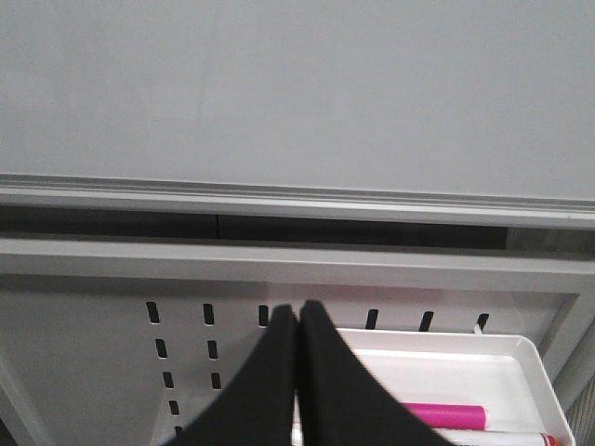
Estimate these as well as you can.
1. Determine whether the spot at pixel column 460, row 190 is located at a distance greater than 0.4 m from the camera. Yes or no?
No.
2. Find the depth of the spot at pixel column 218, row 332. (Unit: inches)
13.4 in.
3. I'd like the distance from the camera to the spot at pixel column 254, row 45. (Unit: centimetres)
21.1 cm.
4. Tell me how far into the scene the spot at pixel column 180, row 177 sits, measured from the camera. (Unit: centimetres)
25.2 cm.
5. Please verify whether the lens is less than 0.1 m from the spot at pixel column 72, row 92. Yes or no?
No.
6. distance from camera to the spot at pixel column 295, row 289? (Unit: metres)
0.312 m.
